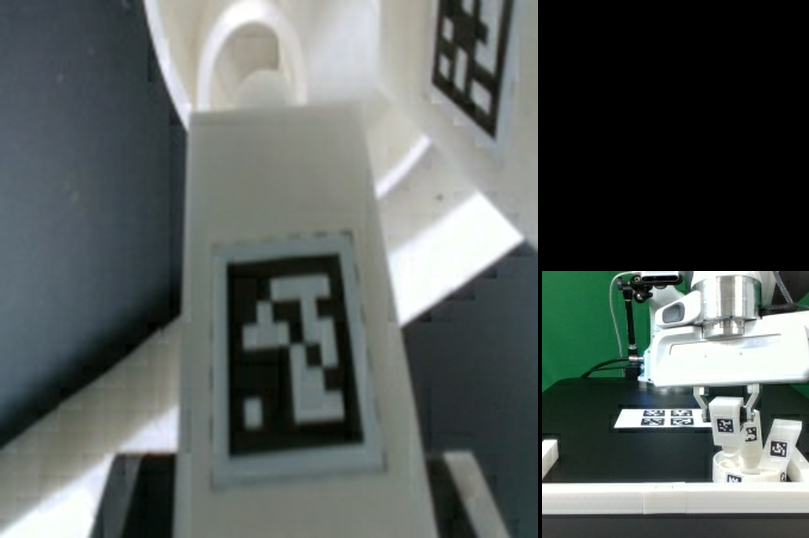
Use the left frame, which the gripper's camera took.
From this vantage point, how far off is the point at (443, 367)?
Roughly 21.8 cm.

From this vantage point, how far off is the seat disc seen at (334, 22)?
Roughly 14.4 cm.

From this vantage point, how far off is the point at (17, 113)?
Roughly 14.7 cm.

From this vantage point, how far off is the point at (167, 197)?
Roughly 16.6 cm.

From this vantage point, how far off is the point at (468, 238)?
Roughly 15.4 cm.

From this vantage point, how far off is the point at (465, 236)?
Roughly 15.3 cm.

